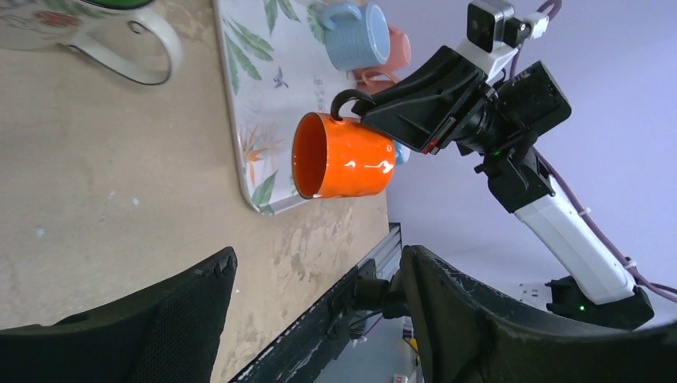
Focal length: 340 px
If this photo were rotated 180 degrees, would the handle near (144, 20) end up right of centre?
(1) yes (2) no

(1)

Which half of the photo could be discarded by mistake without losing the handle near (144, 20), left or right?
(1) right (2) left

(1)

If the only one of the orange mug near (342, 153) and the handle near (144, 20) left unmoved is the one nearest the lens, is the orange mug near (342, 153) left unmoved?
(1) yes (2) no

(2)

